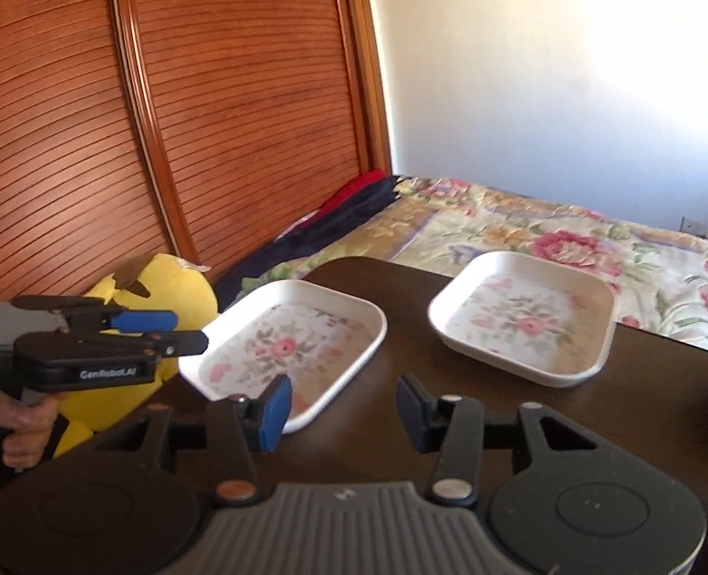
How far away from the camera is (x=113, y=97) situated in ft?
1.820

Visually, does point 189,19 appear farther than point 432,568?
Yes

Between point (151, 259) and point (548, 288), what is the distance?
2.123ft

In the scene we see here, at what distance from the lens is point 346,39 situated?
0.974m

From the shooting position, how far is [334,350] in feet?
0.971

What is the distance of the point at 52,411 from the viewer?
158mm

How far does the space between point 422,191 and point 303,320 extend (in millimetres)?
1019

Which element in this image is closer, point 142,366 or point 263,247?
point 142,366

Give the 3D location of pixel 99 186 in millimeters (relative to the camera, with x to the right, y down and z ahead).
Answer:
(-514, -209, 594)

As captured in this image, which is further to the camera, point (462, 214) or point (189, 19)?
point (462, 214)

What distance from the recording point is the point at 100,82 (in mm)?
520

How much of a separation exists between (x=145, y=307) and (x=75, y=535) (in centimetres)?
62.6

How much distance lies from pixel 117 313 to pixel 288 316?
159 mm

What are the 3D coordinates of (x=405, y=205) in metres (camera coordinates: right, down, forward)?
(0.163, -0.262, 1.145)

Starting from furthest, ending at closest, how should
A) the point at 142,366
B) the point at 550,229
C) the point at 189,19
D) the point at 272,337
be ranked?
the point at 550,229 → the point at 189,19 → the point at 272,337 → the point at 142,366

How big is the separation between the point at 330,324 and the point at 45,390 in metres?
0.235

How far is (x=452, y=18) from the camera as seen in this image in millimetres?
1522

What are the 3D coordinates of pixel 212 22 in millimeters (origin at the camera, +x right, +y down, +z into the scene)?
(-321, -615, 637)

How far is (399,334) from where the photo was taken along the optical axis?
11.99 inches

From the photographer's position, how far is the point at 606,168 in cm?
147.0

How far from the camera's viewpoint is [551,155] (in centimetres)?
163.1

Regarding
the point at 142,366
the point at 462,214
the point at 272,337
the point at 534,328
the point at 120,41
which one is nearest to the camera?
the point at 142,366

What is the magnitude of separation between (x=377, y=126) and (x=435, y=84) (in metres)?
0.911
